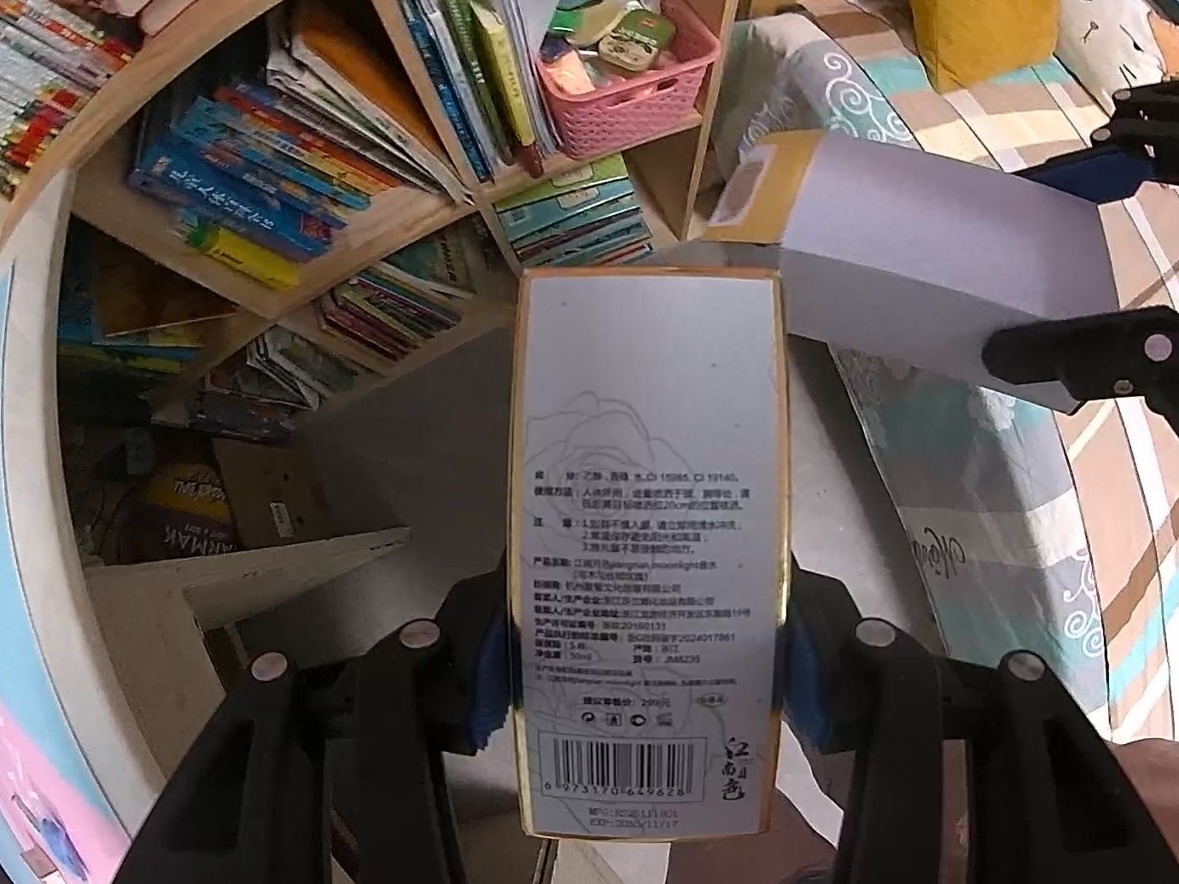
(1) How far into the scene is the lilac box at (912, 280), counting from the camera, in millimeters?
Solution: 110 millimeters.
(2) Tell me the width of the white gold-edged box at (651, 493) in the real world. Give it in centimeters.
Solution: 4.7 centimeters.
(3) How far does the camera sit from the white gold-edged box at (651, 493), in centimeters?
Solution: 8.5 centimeters.
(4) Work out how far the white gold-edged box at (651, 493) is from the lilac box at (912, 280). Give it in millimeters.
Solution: 80 millimeters.
